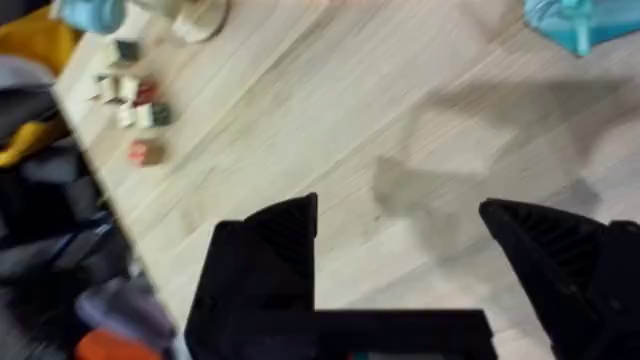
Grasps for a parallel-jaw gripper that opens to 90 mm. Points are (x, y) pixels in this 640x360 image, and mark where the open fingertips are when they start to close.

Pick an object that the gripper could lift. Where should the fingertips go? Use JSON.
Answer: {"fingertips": [[140, 135], [161, 169]]}

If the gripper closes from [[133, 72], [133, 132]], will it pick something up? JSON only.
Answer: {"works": true}

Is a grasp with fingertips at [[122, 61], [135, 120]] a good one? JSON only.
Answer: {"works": false, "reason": "finger_hits_object"}

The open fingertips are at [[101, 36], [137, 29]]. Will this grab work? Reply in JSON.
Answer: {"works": false, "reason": "slips"}

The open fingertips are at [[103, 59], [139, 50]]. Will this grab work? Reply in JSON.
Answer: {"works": true}

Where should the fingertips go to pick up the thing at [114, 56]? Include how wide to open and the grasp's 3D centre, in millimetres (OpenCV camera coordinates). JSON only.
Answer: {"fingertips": [[122, 35], [127, 69]], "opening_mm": 49, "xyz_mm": [-282, -193, 535]}

